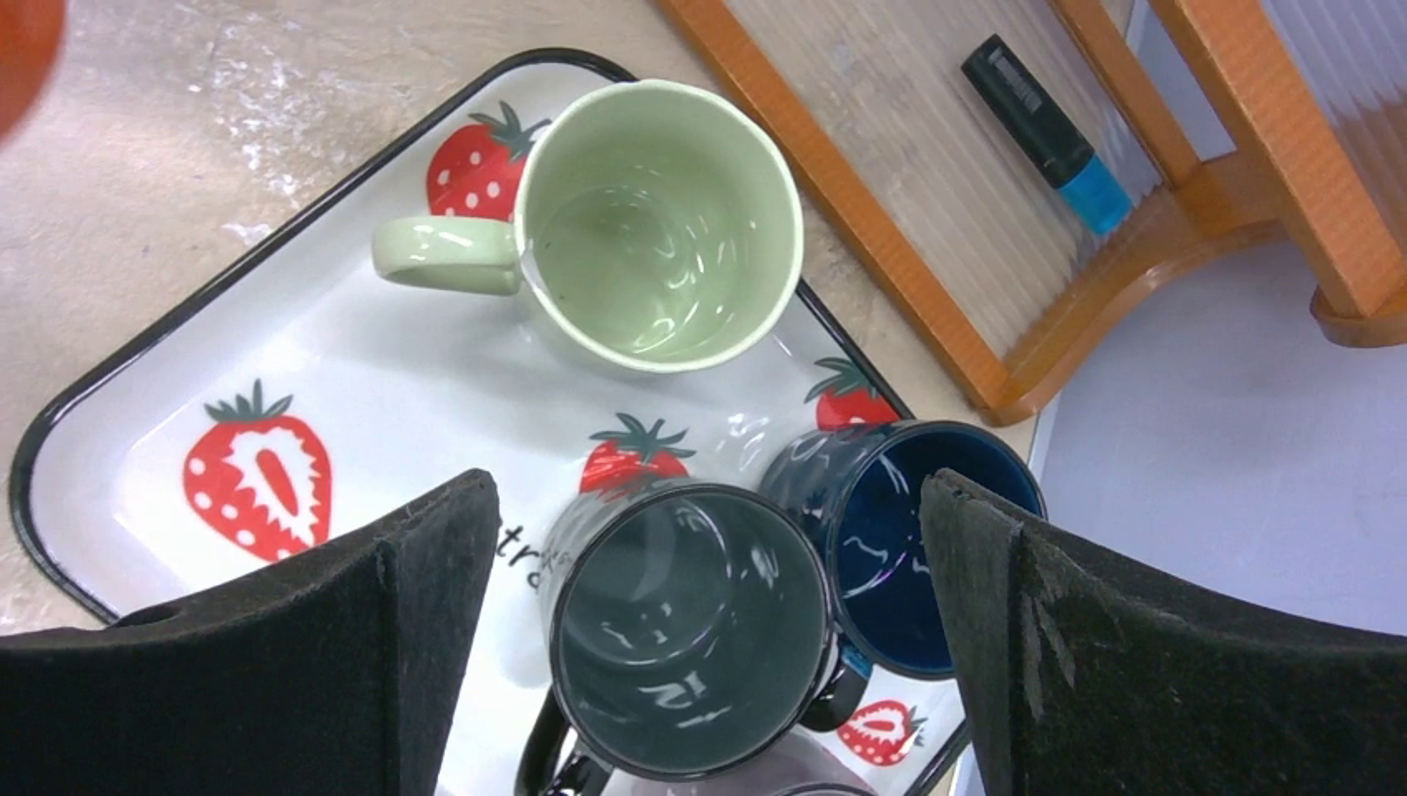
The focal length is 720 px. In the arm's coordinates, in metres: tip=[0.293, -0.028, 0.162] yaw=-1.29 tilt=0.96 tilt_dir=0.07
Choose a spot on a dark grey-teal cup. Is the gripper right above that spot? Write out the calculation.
Dark grey-teal cup: pixel (694, 630)
Where the gripper would land: (606, 460)
Offset right in the image ≈ 0.036 m
Offset up in the image ≈ -0.071 m
Image right, in the arm's axes = (cos(yaw), sin(yaw)) = (cos(-1.29), sin(-1.29)) = (0.277, -0.961)
Image up, in the arm's axes = (-sin(yaw), cos(yaw)) = (0.961, 0.277)
Move = offset right × image right + offset up × image up = 0.036 × (0.277, -0.961) + (-0.071) × (0.961, 0.277) = (-0.058, -0.054) m
Goal = tip + move = (0.293, -0.028) + (-0.058, -0.054) = (0.235, -0.082) m
Distance to move = √((-0.058)² + (-0.054)²) = 0.079 m
Lined up (within 0.02 m)? 0.079 ≥ 0.02, so no
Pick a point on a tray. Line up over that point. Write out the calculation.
Tray: pixel (382, 400)
Where the gripper would land: (606, 460)
Offset right in the image ≈ -0.085 m
Offset up in the image ≈ 0.023 m
Image right, in the arm's axes = (cos(yaw), sin(yaw)) = (cos(-1.29), sin(-1.29)) = (0.277, -0.961)
Image up, in the arm's axes = (-sin(yaw), cos(yaw)) = (0.961, 0.277)
Move = offset right × image right + offset up × image up = -0.085 × (0.277, -0.961) + 0.023 × (0.961, 0.277) = (-0.001, 0.088) m
Goal = tip + move = (0.293, -0.028) + (-0.001, 0.088) = (0.292, 0.060) m
Distance to move = √((-0.001)² + 0.088²) = 0.088 m
Lined up before the move (within 0.02 m)? 0.088 ≥ 0.02, so no
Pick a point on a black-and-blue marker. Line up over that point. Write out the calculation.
Black-and-blue marker: pixel (1046, 111)
Where the gripper would land: (606, 460)
Offset right in the image ≈ 0.194 m
Offset up in the image ≈ 0.157 m
Image right, in the arm's axes = (cos(yaw), sin(yaw)) = (cos(-1.29), sin(-1.29)) = (0.277, -0.961)
Image up, in the arm's axes = (-sin(yaw), cos(yaw)) = (0.961, 0.277)
Move = offset right × image right + offset up × image up = 0.194 × (0.277, -0.961) + 0.157 × (0.961, 0.277) = (0.205, -0.143) m
Goal = tip + move = (0.293, -0.028) + (0.205, -0.143) = (0.498, -0.171) m
Distance to move = √(0.205² + (-0.143)²) = 0.250 m
Lined up before the move (within 0.02 m)? 0.250 ≥ 0.02, so no
